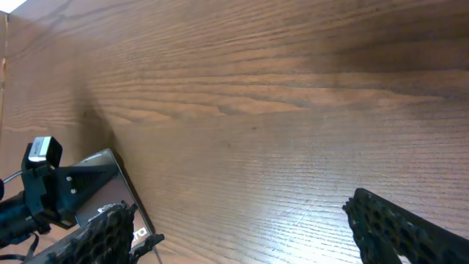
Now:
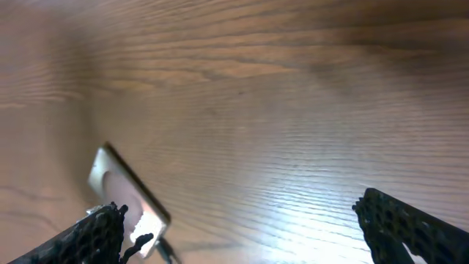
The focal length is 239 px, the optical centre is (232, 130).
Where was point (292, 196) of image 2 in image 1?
[304, 230]
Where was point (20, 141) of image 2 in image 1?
hidden
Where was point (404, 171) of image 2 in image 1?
[416, 211]
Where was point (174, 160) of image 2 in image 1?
[188, 189]
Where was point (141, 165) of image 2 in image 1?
[155, 192]
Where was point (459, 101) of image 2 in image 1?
[466, 146]
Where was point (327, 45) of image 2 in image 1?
[338, 88]
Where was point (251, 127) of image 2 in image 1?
[265, 161]
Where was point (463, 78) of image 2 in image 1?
[468, 124]
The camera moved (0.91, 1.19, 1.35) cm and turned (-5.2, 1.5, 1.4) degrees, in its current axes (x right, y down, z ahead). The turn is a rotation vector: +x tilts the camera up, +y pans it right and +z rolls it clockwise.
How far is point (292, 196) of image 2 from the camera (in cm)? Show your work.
Same point in image 1: (304, 230)
Lens distortion: small
Corrected for the turn = (304, 230) rotated by (5.2, -1.5, -1.4) degrees = (297, 203)
Shift in y = 203 - 196 = 7 px, too small to triangulate
Estimated depth ~ 22.7 cm
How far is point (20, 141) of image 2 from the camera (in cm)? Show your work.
Same point in image 1: hidden, so can't triangulate
Estimated depth ~ 51.4 cm
